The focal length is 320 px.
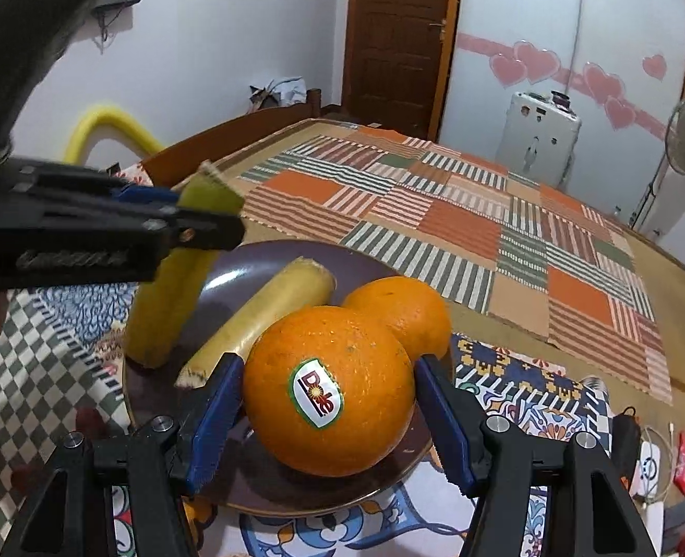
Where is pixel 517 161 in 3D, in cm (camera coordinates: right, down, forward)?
(87.5, -57.7, 135.8)

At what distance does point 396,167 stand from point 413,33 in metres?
1.868

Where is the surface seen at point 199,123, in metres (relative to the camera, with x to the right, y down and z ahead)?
(-0.710, -0.783, 1.379)

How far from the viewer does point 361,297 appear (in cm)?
16.9

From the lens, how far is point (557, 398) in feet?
0.589

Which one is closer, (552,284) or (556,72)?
(552,284)

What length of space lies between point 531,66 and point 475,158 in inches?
38.18

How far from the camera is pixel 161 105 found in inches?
43.78

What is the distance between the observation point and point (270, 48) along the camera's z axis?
5.170 feet

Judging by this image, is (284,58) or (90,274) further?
(284,58)

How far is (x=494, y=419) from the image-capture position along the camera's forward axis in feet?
0.244

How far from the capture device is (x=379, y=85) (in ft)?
7.471

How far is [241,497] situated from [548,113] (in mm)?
1657

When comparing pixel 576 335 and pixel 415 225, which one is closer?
pixel 576 335

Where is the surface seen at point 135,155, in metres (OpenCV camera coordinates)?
(-0.884, -0.536, 1.113)

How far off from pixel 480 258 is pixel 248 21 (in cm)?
173.5

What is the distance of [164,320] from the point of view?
14.4 centimetres

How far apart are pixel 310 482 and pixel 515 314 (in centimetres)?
48.4

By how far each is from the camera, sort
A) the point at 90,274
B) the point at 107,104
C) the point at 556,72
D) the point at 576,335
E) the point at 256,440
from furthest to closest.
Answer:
the point at 556,72
the point at 107,104
the point at 576,335
the point at 256,440
the point at 90,274

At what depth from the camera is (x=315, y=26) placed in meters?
1.852

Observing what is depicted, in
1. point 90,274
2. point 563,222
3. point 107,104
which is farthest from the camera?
point 107,104

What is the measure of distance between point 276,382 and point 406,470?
7.8 cm

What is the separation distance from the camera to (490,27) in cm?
125.0
